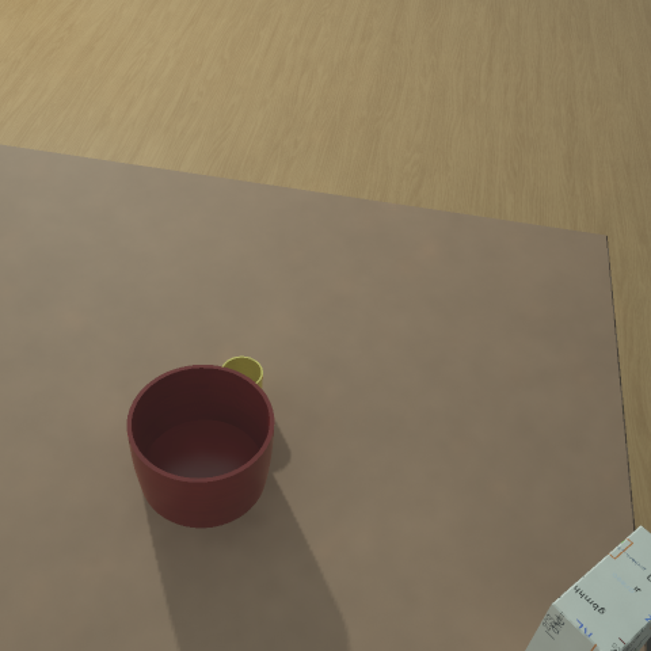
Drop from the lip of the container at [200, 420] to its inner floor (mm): 55 mm
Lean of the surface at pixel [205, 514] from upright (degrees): 5°
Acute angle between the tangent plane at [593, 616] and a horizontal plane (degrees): 0°
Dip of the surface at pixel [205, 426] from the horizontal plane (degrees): 2°
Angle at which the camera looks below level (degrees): 46°
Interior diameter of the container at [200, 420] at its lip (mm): 91 mm
